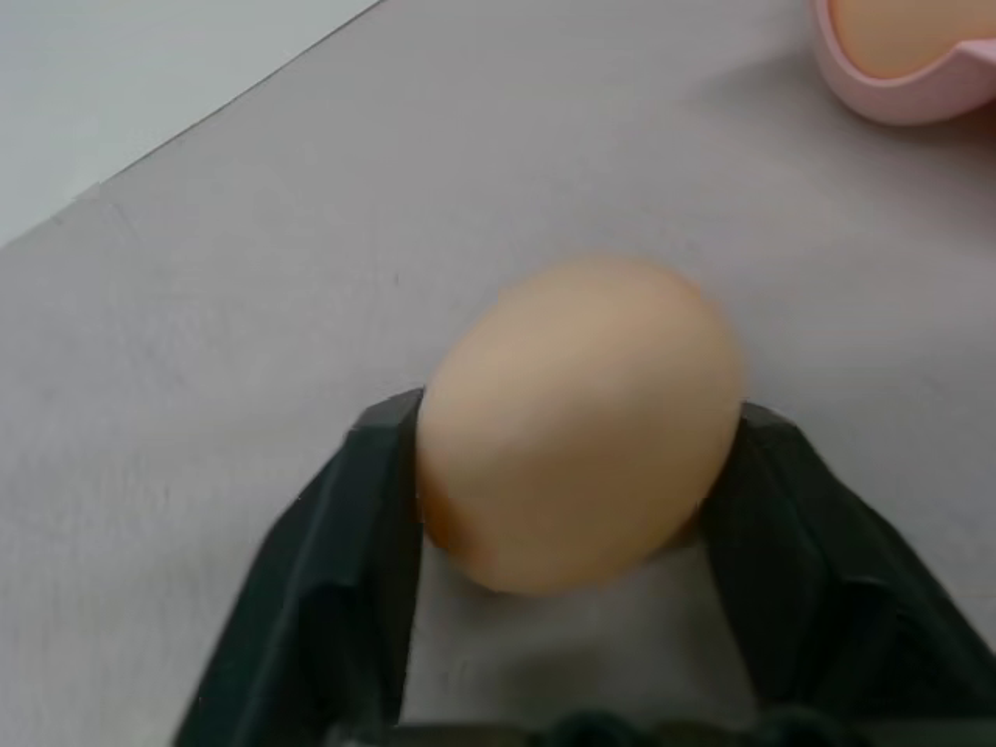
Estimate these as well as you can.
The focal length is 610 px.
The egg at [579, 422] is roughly 2 in across.
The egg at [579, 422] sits 3 in from the camera.
